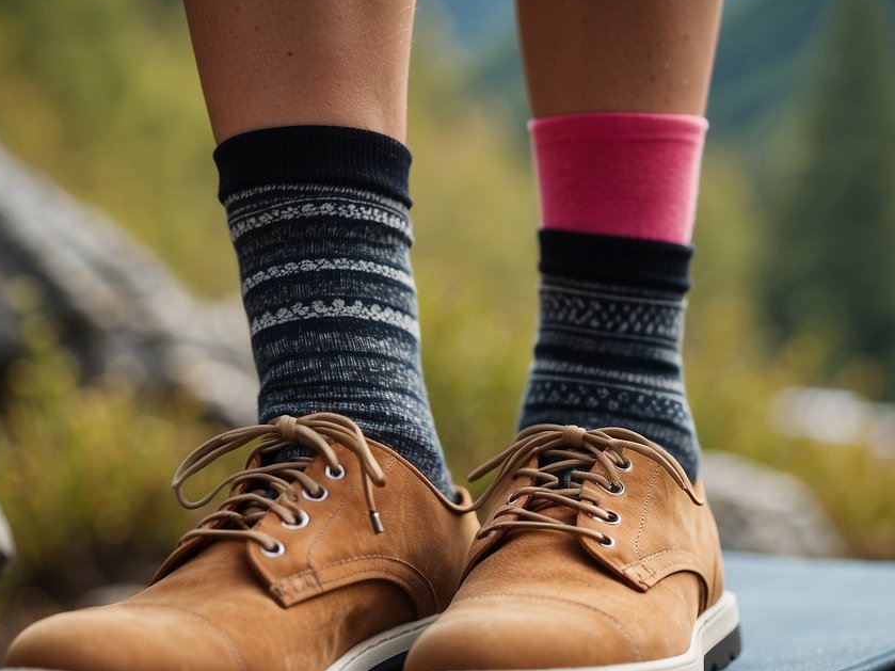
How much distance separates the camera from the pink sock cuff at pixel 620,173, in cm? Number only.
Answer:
81.2
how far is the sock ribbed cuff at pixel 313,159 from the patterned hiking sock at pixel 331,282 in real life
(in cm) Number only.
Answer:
5.7
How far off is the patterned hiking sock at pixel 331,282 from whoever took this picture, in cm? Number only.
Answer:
74.9
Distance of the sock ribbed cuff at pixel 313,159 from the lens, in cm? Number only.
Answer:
73.8
